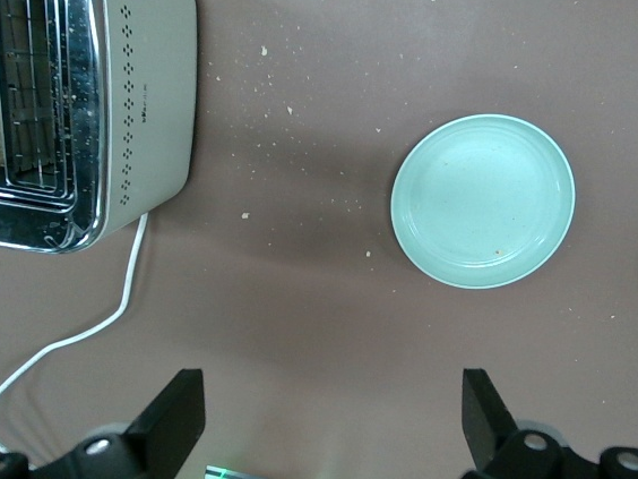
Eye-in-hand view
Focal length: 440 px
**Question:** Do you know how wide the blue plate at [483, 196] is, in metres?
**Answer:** roughly 0.197m

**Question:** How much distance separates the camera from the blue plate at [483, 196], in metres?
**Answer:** roughly 0.492m

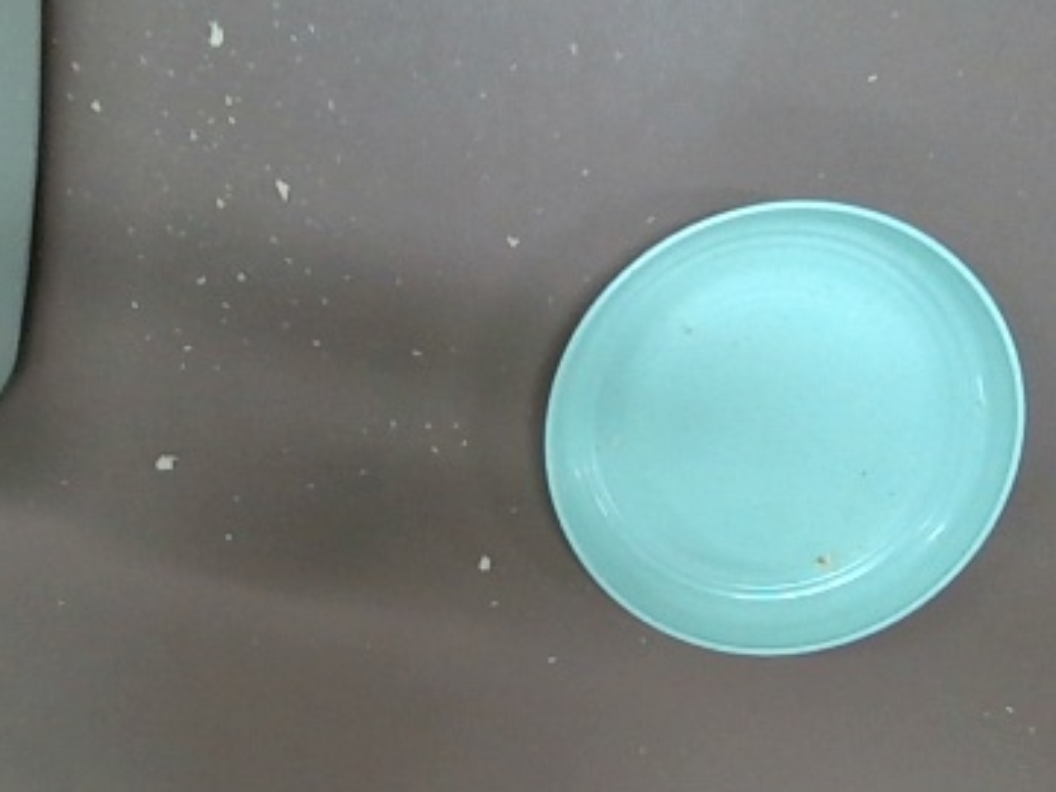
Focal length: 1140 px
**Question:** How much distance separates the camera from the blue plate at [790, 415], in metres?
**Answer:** roughly 0.490m

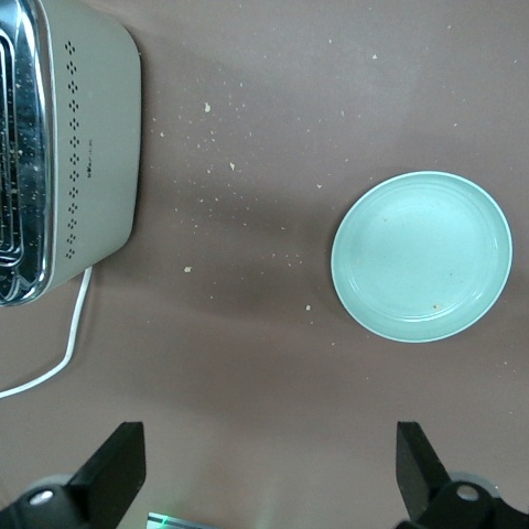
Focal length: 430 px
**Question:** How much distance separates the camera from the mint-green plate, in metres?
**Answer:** roughly 0.486m

